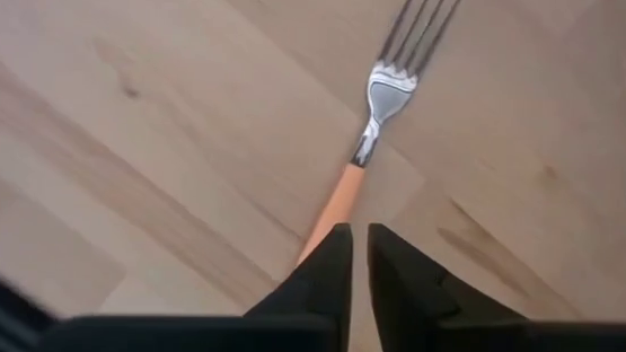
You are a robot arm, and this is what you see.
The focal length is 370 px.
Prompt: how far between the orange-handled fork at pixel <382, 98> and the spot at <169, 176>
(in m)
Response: 0.115

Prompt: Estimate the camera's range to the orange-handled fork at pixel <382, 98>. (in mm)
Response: 181

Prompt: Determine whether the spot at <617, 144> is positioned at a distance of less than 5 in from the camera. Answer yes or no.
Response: No.

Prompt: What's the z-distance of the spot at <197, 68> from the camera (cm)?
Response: 18.0

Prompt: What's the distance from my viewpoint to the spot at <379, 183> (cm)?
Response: 18.9

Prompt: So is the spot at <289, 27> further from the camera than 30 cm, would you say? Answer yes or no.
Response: No.

